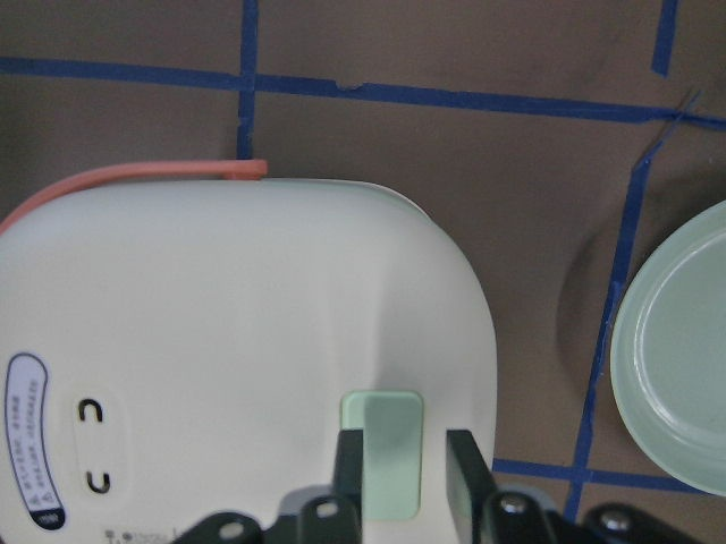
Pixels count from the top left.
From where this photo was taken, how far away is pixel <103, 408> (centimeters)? Seen from the camera, pixel <103, 408> lies at a depth of 16.6 cm.
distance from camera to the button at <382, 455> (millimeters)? Measured from the camera, the button at <382, 455> is 164 mm away.
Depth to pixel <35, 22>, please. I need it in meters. From the lens, pixel <35, 22> is about 0.322 m away.
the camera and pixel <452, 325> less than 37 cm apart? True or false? true
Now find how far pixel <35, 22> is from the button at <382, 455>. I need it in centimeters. The straight-line distance between the button at <382, 455> and pixel <35, 22> is 33.8 cm.
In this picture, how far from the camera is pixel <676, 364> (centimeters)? Pixel <676, 364> is at a depth of 33.1 cm.
